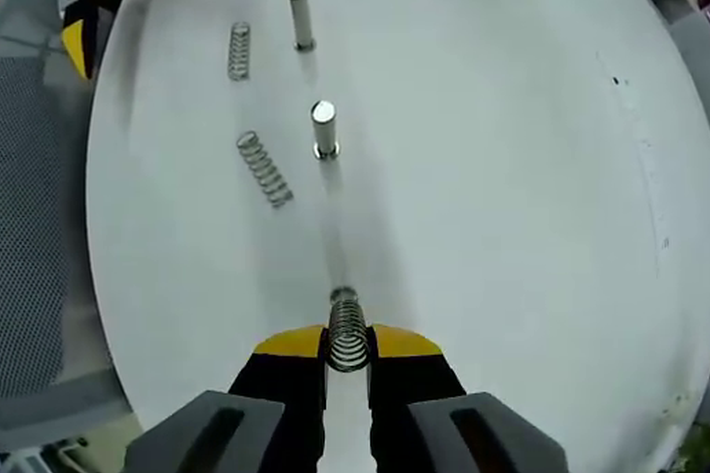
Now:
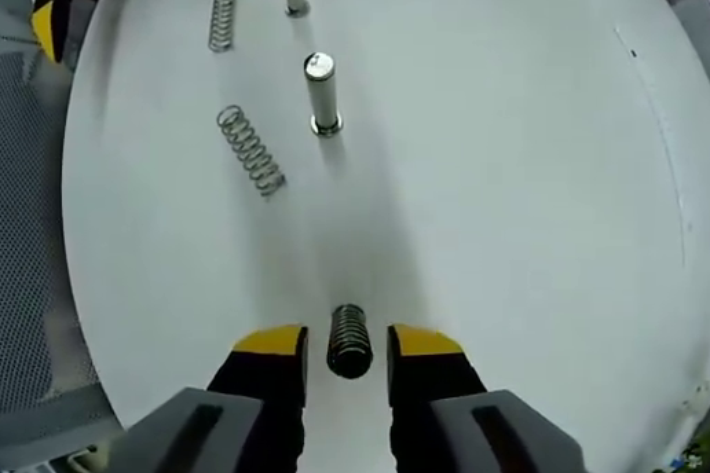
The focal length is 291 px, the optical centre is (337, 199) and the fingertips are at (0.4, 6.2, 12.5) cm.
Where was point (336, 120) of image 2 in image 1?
[334, 147]
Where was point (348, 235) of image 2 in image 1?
[343, 244]
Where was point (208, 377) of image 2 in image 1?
[228, 380]
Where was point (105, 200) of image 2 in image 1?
[129, 203]
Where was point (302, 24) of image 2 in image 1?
[308, 58]
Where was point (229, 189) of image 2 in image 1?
[242, 200]
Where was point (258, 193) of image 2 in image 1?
[269, 206]
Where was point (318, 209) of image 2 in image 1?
[319, 221]
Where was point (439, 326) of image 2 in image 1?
[420, 328]
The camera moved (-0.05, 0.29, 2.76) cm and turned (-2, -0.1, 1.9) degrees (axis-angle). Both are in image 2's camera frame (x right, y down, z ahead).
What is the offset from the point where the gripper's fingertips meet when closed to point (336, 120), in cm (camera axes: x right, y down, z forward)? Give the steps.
Same point in image 1: (334, 147)
Lens distortion: too large to triangulate
Depth ≈ 14.8 cm
Right of the camera = (x - centre x) × depth / focal length = (336 - 337) × 14.8 / 291 = -0.1 cm
Down from the camera = (y - centre y) × depth / focal length = (120 - 199) × 14.8 / 291 = -4.0 cm
Offset = (right, down, depth) - fingertips = (-0.1, -4.0, 14.8) - (0.4, 6.2, 12.5) = (-0.5, -10.2, 2.3) cm
Between the fingers? no
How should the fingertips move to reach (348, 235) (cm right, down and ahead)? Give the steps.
Same point in image 1: (343, 244)
Lens distortion: small
With the camera's turn undone = (343, 244) rotated by (2, 0.1, -1.9) degrees = (345, 233)
Shift in x = 345 - 348 = -3 px, too small to triangulate
Depth ≈ 14.5 cm
Right of the camera = (x - centre x) × depth / focal length = (348 - 337) × 14.5 / 291 = 0.5 cm
Down from the camera = (y - centre y) × depth / focal length = (235 - 199) × 14.5 / 291 = 1.8 cm
Offset = (right, down, depth) - fingertips = (0.5, 1.8, 14.5) - (0.4, 6.2, 12.5) = (0.1, -4.4, 2.0) cm
Between the fingers? no
